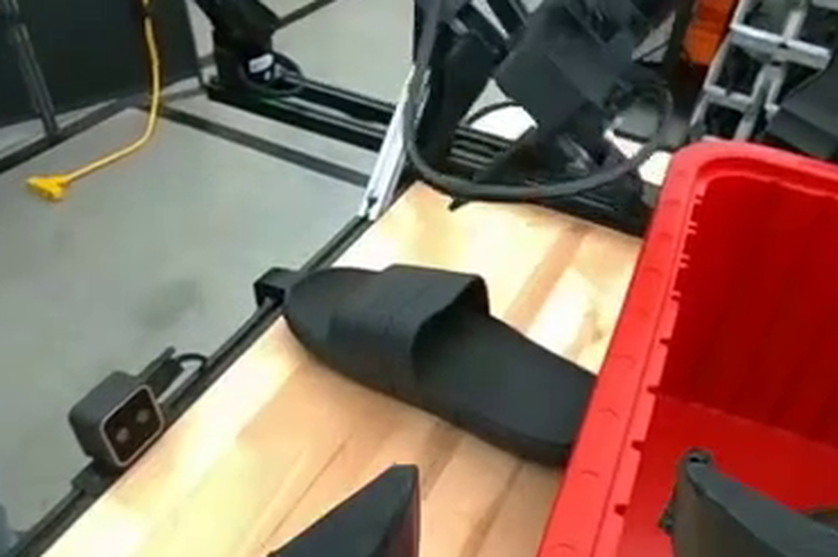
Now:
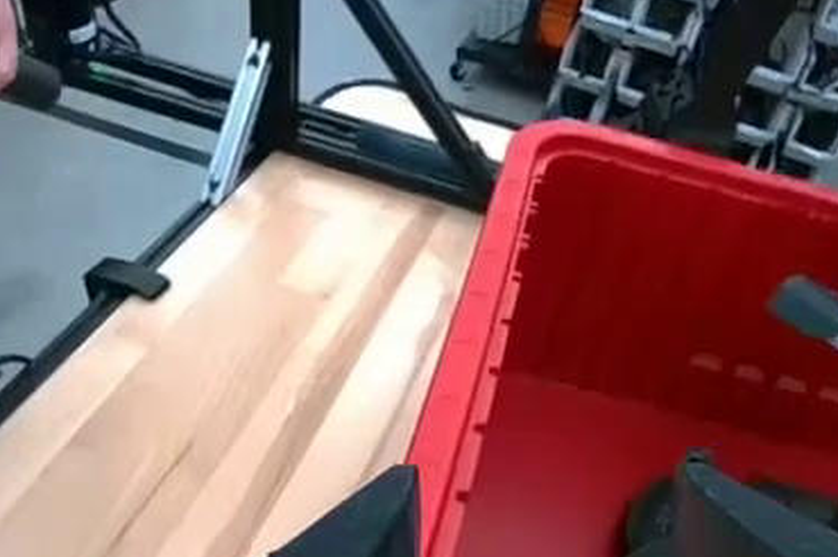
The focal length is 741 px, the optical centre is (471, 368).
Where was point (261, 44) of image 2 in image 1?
[421, 69]
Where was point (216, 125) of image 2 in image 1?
[375, 145]
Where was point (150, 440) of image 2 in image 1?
[308, 438]
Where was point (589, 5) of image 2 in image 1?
[740, 21]
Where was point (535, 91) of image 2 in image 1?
[678, 110]
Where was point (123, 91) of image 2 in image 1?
[292, 115]
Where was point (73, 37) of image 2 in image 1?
[252, 66]
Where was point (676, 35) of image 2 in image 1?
[833, 49]
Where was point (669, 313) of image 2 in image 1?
[827, 339]
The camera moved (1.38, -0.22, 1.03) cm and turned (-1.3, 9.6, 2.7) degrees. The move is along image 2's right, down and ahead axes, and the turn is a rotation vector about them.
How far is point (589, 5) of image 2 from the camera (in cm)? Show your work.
In image 1: (740, 21)
Lens distortion: small
Without the rotation = (740, 21) rotated by (1.3, -9.6, -2.7) degrees = (592, 7)
Parallax in x = 592 - 589 = 3 px, too small to triangulate
Depth by eye: about 214.6 cm
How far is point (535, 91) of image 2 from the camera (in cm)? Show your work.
In image 1: (678, 110)
Lens distortion: small
Without the rotation = (678, 110) rotated by (1.3, -9.6, -2.7) degrees = (538, 93)
Parallax in x = 538 - 535 = 3 px, too small to triangulate
Depth by eye: about 269.2 cm
